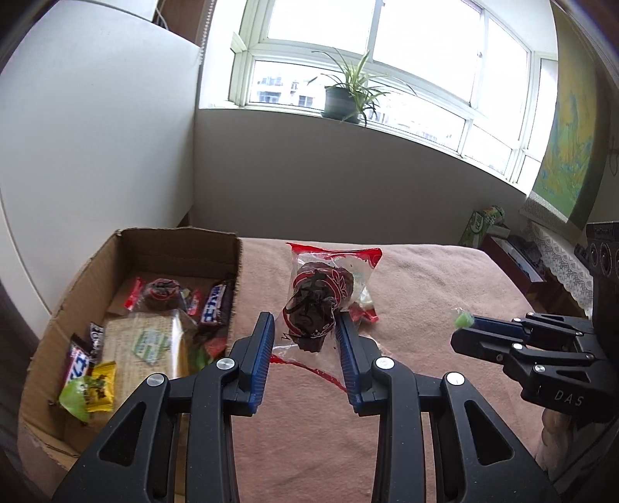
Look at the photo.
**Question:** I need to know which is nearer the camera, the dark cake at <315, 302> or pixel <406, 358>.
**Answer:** The dark cake at <315, 302>.

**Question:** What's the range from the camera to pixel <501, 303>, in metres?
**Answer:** 0.325 metres.

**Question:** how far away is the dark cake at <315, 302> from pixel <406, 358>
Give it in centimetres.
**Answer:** 18.6 centimetres.

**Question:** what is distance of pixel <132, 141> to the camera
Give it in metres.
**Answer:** 0.306 metres.

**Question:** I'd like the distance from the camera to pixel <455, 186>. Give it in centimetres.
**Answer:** 77.9 centimetres.

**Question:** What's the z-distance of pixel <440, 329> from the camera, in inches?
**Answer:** 10.6 inches.

